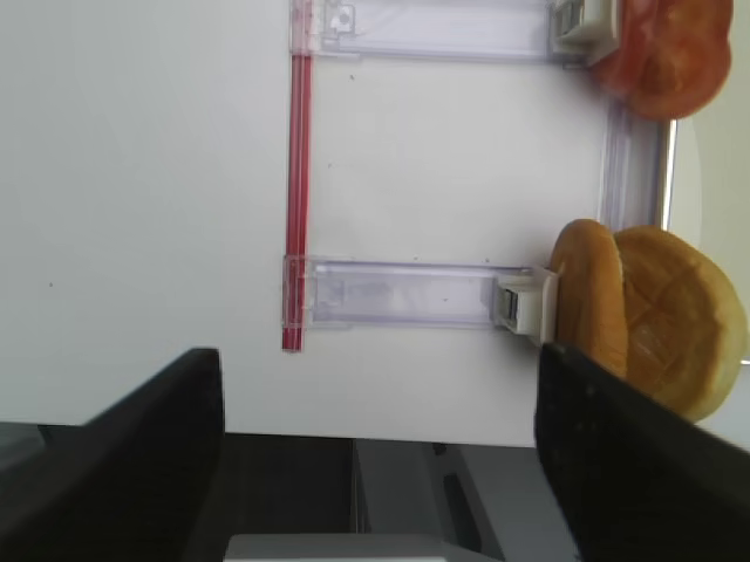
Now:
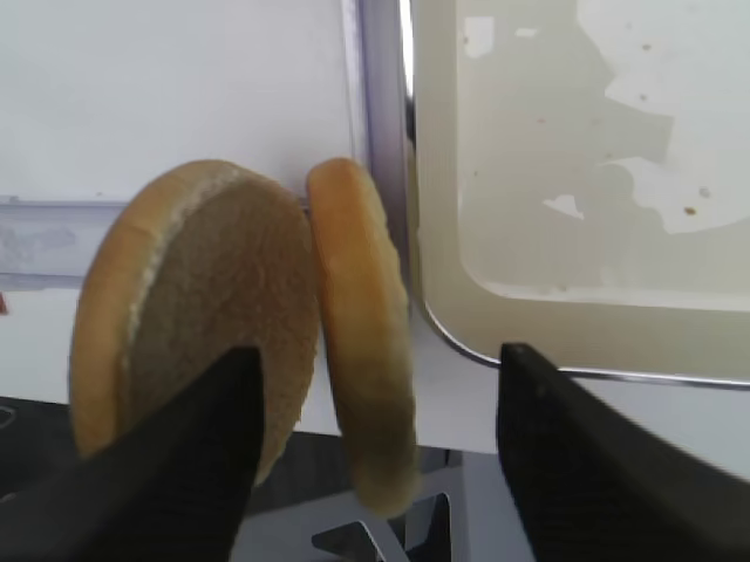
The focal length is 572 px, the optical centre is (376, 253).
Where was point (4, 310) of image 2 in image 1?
[298, 349]
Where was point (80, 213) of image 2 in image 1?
[402, 271]
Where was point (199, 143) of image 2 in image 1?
[504, 227]
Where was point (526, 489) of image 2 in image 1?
on the gripper
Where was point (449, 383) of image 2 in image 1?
hidden
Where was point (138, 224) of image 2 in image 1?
[611, 235]
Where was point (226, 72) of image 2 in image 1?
[533, 187]
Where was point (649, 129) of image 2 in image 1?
out of view
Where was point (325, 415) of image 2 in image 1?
hidden
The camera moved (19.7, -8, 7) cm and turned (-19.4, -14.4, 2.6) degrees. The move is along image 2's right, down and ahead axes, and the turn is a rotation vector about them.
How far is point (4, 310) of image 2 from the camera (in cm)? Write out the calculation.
Same point in image 1: (298, 349)
Lens distortion: small
Without the rotation = (298, 349) rotated by (19.4, 14.4, -2.6) degrees = (444, 153)
Parallax in x = 444 − 4 = 440 px
Pixels from centre = 444 − 376 = 68 px
Depth = (focal length × move right − pixels from centre × move ahead) ÷ parallax = (572 × 19.7 − 68 × 7) ÷ 440 = (11268.4 − 476) ÷ 440 = 10792.4 ÷ 440 = 24.5 cm
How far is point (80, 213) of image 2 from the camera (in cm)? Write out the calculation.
Same point in image 1: (402, 271)
Lens distortion: small
Without the rotation = (402, 271) rotated by (19.4, 14.4, -2.6) degrees = (554, 62)
Parallax in x = 554 − 80 = 474 px
Pixels from centre = 554 − 376 = 178 px
Depth = (focal length × move right − pixels from centre × move ahead) ÷ parallax = (572 × 19.7 − 178 × 7) ÷ 474 = (11268.4 − 1246) ÷ 474 = 10022.4 ÷ 474 = 21.1 cm
